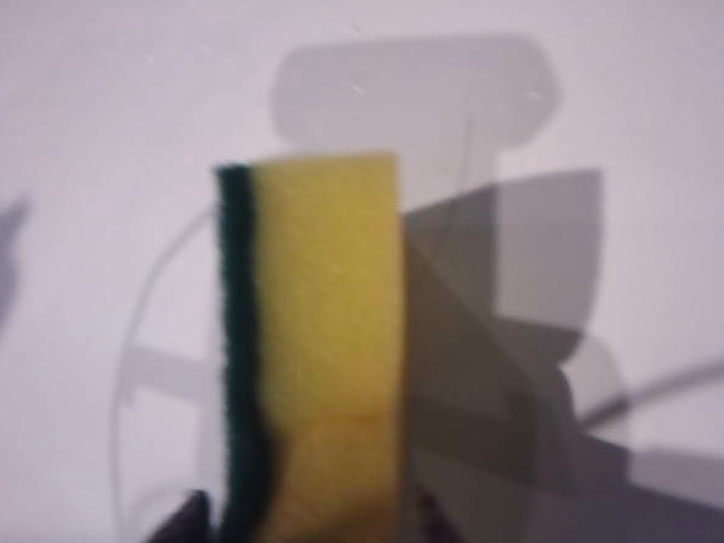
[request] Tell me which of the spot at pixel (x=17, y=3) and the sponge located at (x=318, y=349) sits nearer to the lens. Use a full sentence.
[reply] Measured from the camera, the closer of the spot at pixel (x=17, y=3) and the sponge located at (x=318, y=349) is the sponge located at (x=318, y=349).
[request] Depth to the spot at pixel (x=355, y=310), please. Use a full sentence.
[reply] The spot at pixel (x=355, y=310) sits 0.091 meters from the camera.
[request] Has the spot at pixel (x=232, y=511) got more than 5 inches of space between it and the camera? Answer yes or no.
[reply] No.
